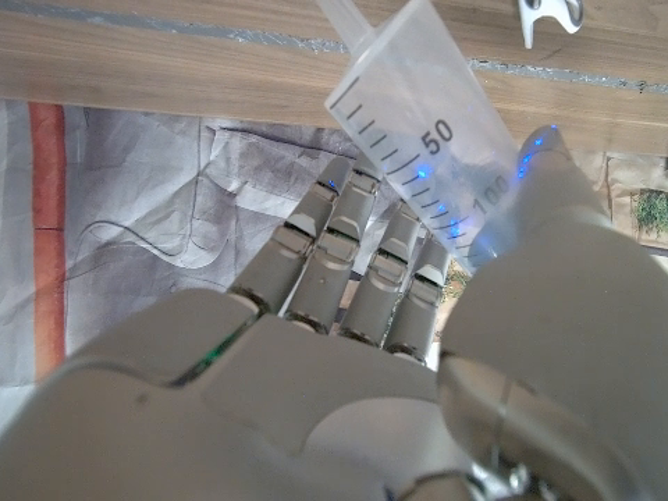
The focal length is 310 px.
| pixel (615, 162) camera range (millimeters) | 565 |
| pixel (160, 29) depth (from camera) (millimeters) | 287 |
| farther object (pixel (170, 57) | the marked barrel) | pixel (170, 57) |
